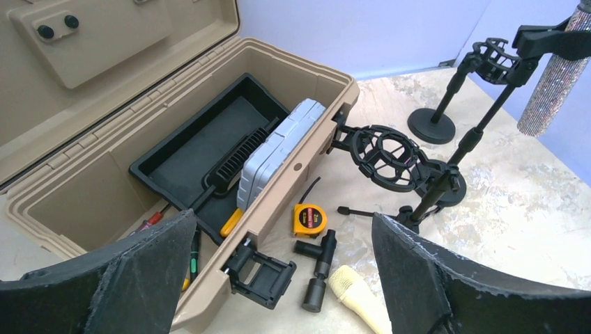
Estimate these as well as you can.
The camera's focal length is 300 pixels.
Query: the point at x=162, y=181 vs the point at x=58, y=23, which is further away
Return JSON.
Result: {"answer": "point at x=162, y=181"}
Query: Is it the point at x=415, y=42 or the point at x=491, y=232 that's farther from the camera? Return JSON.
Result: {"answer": "point at x=415, y=42"}
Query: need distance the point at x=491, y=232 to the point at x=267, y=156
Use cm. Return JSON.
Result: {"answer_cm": 44.1}
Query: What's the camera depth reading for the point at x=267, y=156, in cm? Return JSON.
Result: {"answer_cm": 40.3}
